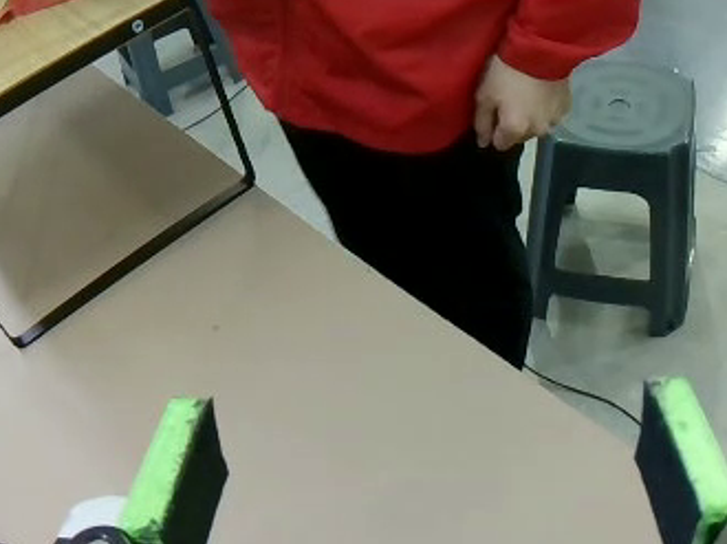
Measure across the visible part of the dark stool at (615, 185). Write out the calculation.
Physical span ≈ 44.2 cm
Opposite edges: (603, 301), (630, 61)
Span in pixels = sqrt((630 - 603)^2 + (301 - 61)^2) = 242 px
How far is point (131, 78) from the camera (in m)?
2.395
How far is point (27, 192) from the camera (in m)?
0.613
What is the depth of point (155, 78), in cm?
224.1
